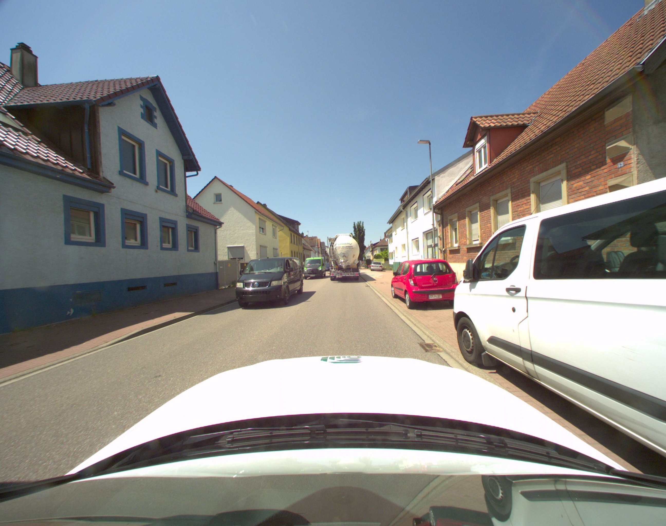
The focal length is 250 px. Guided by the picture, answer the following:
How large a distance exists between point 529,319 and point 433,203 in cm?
1441

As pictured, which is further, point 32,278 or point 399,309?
point 399,309

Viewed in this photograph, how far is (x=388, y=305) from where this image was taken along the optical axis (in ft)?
29.1

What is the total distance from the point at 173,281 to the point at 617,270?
1443cm

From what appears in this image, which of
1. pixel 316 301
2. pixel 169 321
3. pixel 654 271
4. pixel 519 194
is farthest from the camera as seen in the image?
pixel 316 301

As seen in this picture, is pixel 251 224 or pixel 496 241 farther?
pixel 251 224

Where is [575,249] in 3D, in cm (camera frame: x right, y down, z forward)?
(233, -12, 245)

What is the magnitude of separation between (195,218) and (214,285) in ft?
14.4

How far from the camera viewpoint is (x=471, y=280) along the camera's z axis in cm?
357

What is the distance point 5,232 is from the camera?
6.34ft

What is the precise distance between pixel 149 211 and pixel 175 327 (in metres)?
6.69

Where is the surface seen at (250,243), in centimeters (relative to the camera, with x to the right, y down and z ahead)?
(-840, -172, 2389)

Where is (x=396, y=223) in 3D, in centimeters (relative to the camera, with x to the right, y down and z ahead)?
(692, -444, 2919)

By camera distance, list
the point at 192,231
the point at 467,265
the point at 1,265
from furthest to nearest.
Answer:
the point at 192,231 > the point at 467,265 > the point at 1,265

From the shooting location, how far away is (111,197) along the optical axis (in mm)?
9054

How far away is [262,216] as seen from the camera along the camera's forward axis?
2476 cm

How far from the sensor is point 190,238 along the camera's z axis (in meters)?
14.2

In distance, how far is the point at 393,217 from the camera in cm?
2885

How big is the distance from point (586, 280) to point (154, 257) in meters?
13.4

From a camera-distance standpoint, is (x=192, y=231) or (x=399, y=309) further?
(x=192, y=231)

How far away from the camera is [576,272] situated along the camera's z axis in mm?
2371

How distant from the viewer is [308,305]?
915cm

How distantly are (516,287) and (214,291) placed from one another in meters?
15.6
